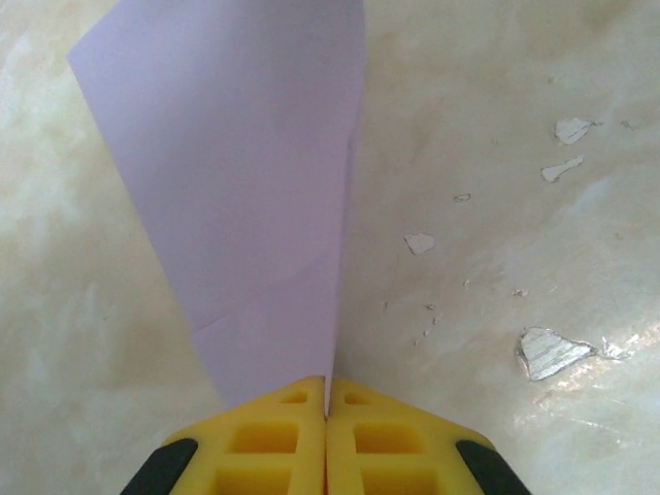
Looking at this photo, is the surface at [590, 286] or the surface at [175, 195] farther from where the picture was taken? -> The farther one is the surface at [175, 195].
Please give distance of the sheet located at [238, 176] from the surface at [523, 271]. Round it. -> It's about 0.08 m.
Tell me the distance between the camera and the surface at [578, 43]. Round it. -> Maybe 0.10 m.
